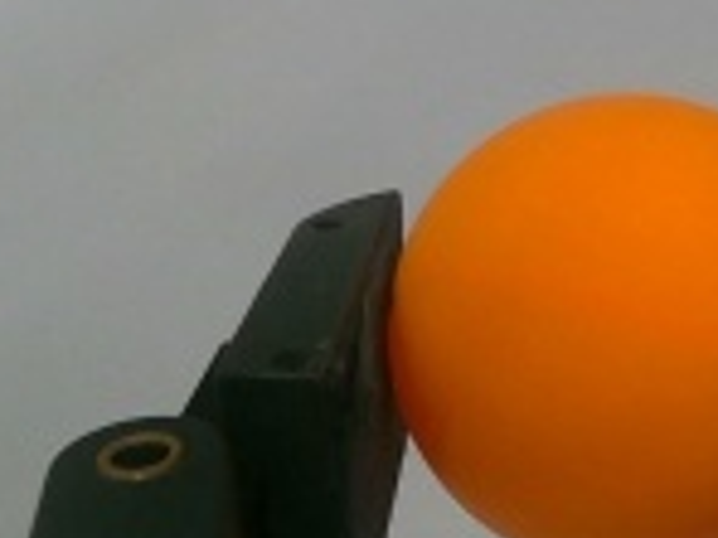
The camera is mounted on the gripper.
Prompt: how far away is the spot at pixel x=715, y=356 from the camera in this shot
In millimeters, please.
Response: Maybe 79 millimeters.

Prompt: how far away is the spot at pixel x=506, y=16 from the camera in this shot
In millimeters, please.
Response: Maybe 249 millimeters.

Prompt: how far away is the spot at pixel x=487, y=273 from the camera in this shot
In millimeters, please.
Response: Maybe 85 millimeters.

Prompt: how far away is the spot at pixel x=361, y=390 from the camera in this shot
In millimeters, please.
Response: Maybe 83 millimeters.

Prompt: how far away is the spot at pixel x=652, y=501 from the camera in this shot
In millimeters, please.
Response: Maybe 82 millimeters.

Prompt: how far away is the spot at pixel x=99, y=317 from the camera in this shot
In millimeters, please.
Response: Maybe 206 millimeters.

